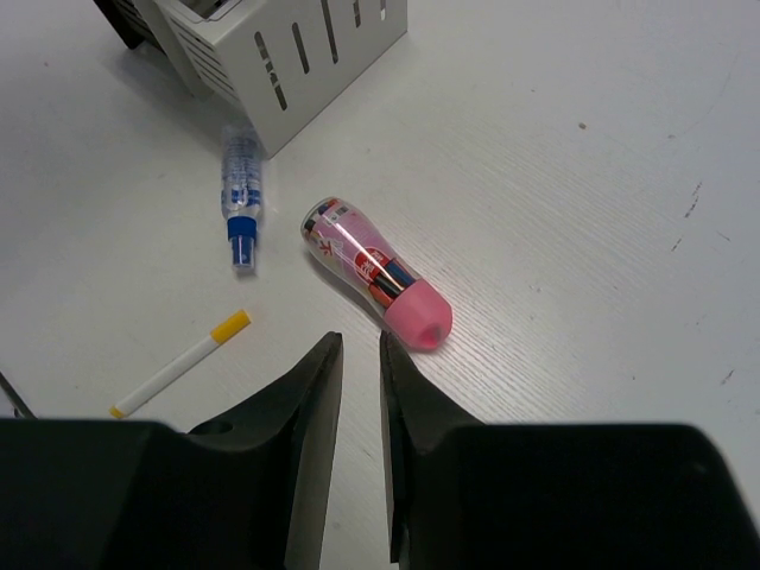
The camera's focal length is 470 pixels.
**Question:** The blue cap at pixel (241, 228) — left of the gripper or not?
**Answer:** Yes

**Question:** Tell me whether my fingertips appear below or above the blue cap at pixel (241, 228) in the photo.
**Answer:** The fingertips appear below the blue cap at pixel (241, 228) in the photo.

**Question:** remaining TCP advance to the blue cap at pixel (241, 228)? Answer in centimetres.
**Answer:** Still 18.9 cm.

